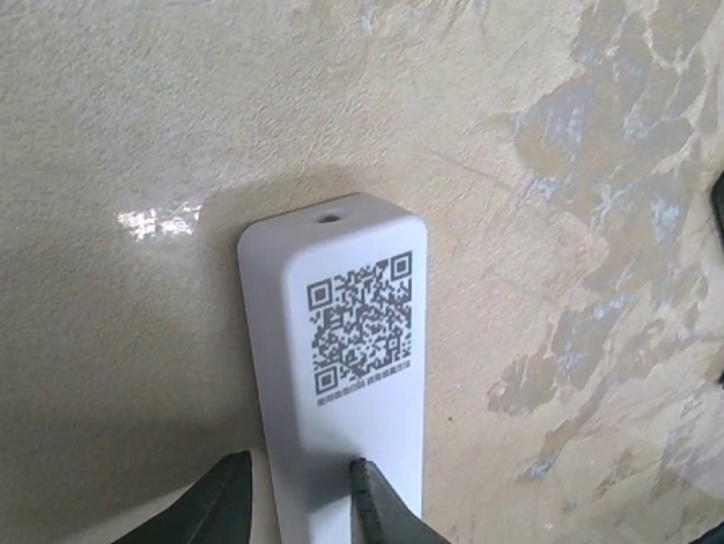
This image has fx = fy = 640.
Input: Is the gap between the fingertips and the white remote near (350, 336) smaller than 0.1 m? Yes or no?
Output: Yes
